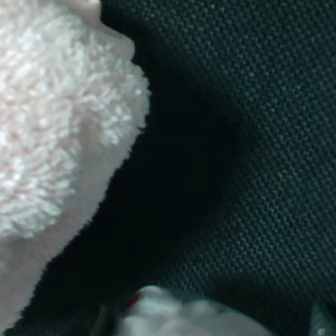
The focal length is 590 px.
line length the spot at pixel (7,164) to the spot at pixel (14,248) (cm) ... 1.8
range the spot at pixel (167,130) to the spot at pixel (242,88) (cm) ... 2.4
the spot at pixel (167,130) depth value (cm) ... 16.6
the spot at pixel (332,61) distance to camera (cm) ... 16.1
